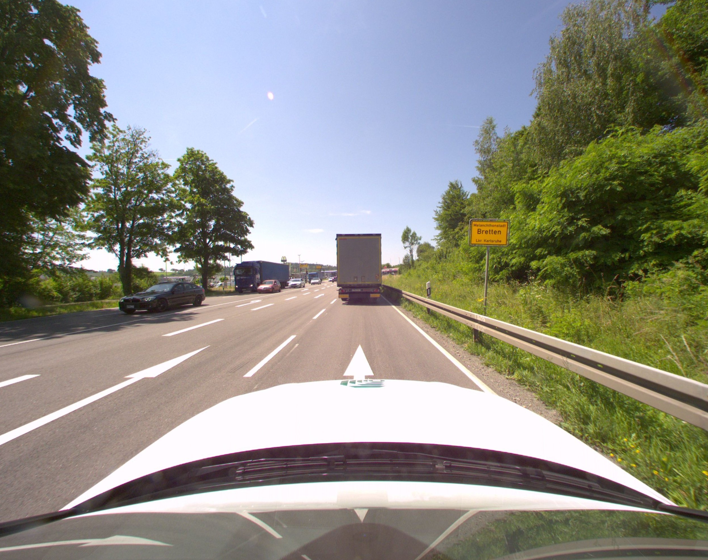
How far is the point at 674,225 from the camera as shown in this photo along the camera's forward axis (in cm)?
604

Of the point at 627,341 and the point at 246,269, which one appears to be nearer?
the point at 627,341

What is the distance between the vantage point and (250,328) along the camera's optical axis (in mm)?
8643

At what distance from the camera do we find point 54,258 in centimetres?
2382

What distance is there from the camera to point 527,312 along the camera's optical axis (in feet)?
24.1

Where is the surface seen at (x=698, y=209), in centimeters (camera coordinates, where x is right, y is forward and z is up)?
(769, 594, 154)

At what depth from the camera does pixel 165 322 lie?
1028 cm

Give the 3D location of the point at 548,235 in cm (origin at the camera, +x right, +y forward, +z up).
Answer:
(643, 891, 143)

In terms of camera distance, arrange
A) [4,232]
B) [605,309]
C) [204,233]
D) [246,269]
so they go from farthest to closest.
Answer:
1. [204,233]
2. [246,269]
3. [4,232]
4. [605,309]

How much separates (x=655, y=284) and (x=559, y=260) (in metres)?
2.03

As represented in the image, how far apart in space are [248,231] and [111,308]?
70.0 feet

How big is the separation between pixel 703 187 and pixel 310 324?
9.95 metres

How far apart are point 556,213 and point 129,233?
119ft

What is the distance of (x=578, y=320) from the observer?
20.4ft

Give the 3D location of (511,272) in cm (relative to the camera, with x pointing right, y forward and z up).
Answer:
(729, 1251, 33)

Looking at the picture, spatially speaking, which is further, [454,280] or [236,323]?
[454,280]

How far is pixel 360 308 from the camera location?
13659 mm

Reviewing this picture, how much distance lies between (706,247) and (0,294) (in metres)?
35.3

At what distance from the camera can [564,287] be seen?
7835mm

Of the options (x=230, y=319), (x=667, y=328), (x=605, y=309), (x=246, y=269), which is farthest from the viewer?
(x=246, y=269)

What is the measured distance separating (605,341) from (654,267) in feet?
10.7

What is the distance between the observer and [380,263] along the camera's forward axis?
15.4 m

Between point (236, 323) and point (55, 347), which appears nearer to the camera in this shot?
point (55, 347)
